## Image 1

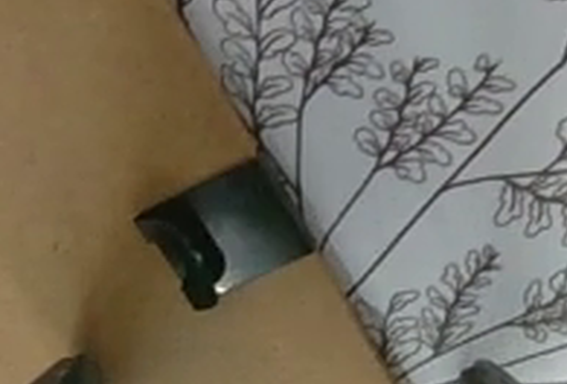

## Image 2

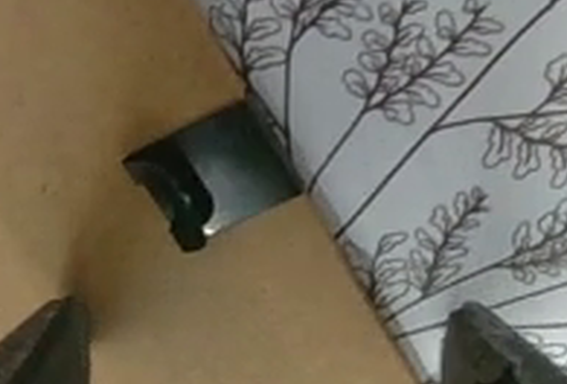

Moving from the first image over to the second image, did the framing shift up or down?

Down

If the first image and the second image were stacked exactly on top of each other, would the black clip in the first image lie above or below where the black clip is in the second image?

Below

